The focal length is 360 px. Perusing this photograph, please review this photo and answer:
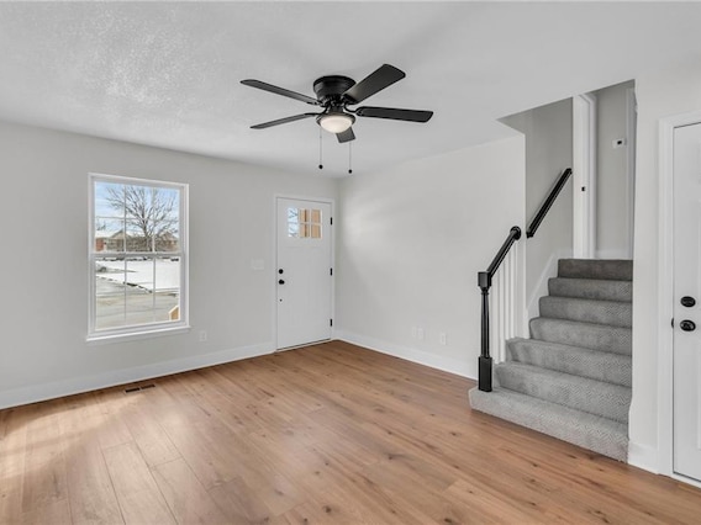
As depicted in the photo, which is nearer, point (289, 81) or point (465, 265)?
point (289, 81)

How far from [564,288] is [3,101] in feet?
16.6

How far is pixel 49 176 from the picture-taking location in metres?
3.25

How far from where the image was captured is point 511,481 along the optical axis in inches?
83.8

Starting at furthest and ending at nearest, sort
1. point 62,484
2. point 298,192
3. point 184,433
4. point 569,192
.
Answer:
1. point 298,192
2. point 569,192
3. point 184,433
4. point 62,484

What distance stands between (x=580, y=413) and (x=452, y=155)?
272 centimetres

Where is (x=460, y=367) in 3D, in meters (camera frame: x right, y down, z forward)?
(1.20, 1.15, 3.97)

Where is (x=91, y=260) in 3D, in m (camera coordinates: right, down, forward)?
(-2.55, -0.02, 3.50)

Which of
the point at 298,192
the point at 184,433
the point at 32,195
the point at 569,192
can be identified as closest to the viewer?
the point at 184,433

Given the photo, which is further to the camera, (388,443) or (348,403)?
(348,403)

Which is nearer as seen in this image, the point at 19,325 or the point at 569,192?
the point at 19,325

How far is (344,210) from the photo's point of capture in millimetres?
5453

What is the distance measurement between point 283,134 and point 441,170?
1.84 m

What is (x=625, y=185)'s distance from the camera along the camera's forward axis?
3.89m

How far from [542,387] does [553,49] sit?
93.7 inches

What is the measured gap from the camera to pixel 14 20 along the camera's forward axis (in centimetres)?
171

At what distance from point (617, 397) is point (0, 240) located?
5.02 metres

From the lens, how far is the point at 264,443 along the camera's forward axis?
2.55 meters

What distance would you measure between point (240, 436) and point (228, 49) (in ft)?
8.35

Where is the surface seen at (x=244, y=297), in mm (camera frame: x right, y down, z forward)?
(-1351, 450, 4578)

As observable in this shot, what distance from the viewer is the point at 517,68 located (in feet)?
7.35

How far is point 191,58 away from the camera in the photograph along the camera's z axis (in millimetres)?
2067

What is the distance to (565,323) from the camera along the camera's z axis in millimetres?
3292
